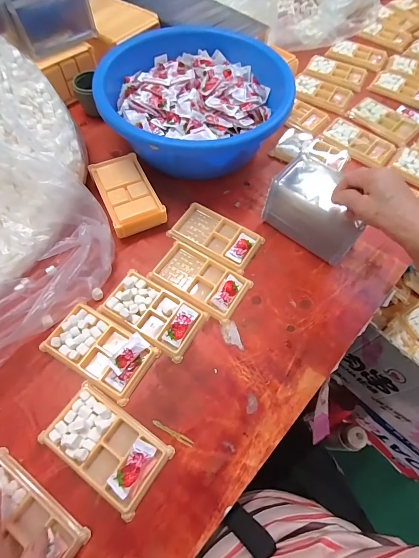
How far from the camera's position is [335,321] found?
17.80 inches

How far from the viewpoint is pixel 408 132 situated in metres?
0.641

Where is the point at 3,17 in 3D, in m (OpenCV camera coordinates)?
(-0.371, -0.472, 0.568)

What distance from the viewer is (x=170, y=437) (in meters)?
0.377

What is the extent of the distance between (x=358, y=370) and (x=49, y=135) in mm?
752

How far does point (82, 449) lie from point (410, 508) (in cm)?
101.7

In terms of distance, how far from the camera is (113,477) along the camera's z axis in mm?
343

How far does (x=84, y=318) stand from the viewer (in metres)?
0.431

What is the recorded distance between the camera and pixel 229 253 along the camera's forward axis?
48.8 centimetres

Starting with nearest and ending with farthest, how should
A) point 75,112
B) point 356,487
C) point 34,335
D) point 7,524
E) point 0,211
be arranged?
point 7,524
point 34,335
point 0,211
point 75,112
point 356,487

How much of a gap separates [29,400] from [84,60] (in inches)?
24.90

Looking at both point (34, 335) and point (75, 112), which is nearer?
point (34, 335)

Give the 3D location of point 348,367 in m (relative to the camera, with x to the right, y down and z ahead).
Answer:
(0.322, 0.206, 0.729)

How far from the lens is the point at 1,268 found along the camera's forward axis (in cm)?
45.1

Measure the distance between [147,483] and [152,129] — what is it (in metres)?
0.499

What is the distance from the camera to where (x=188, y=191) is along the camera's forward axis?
0.565m

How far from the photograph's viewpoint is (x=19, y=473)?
1.140ft

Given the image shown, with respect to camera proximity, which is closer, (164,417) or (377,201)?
(377,201)

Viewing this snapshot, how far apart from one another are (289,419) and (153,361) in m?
0.186

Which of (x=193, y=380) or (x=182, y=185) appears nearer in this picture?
(x=193, y=380)

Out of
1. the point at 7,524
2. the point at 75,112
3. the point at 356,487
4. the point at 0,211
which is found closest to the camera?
the point at 7,524

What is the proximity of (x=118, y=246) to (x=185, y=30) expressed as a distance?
1.400ft

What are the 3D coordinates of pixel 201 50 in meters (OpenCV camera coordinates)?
(-0.016, -0.435, 0.600)
